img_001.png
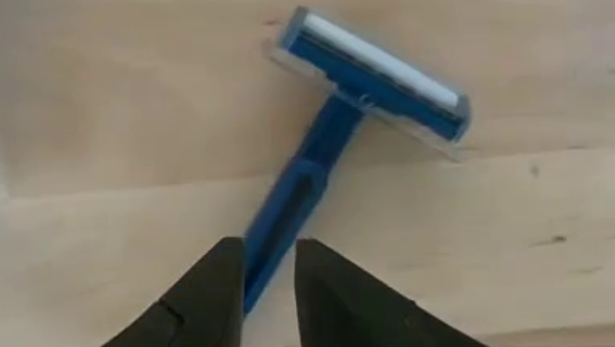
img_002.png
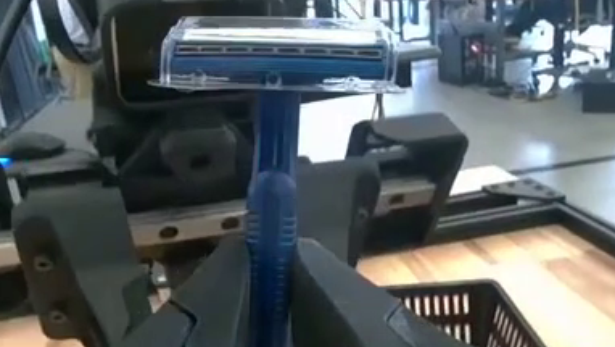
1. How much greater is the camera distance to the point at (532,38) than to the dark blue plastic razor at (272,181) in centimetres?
460.4cm
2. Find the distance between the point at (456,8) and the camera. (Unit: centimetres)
481.1cm
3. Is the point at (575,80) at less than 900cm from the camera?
Yep
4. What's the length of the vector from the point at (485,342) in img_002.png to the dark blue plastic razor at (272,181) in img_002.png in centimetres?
35.0cm
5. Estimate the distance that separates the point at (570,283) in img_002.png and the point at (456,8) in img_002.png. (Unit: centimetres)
470.9cm
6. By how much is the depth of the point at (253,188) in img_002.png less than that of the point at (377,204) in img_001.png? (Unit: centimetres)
2.7cm
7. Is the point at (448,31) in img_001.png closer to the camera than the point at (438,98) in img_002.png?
Yep
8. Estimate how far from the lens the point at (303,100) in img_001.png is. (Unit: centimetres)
12.2cm
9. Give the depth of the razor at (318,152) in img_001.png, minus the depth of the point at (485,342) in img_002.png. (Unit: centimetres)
-27.9cm
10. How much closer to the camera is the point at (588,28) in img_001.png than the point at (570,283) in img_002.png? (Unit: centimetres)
37.3cm
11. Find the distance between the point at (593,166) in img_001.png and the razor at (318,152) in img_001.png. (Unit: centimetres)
5.9cm
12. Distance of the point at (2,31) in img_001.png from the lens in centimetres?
12.1cm
